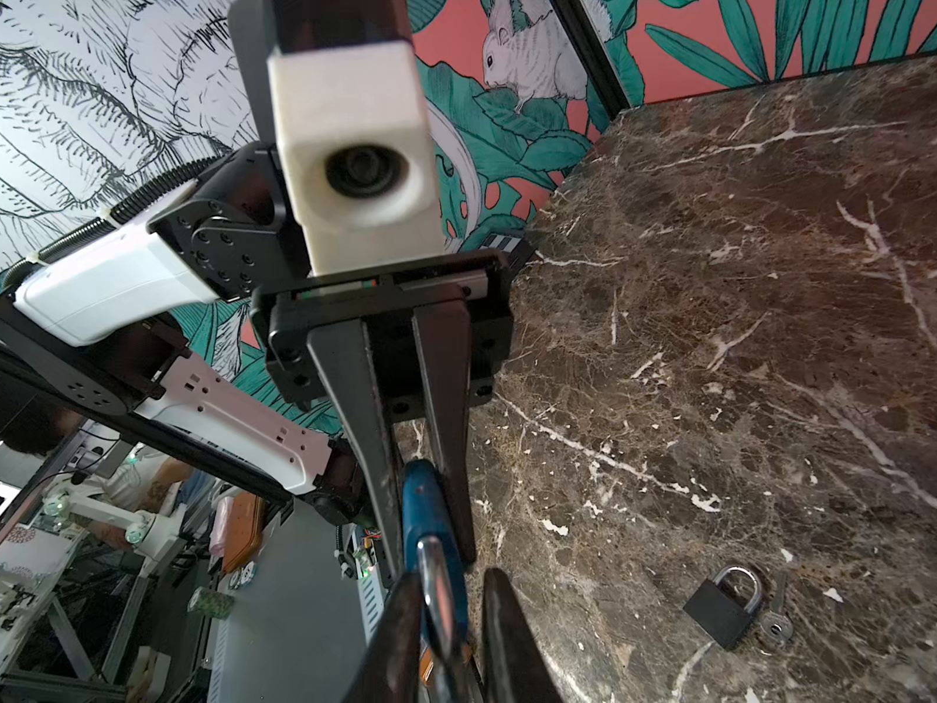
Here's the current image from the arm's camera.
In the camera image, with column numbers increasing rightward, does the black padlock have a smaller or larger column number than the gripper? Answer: larger
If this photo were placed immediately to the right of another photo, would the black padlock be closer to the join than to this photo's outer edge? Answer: no
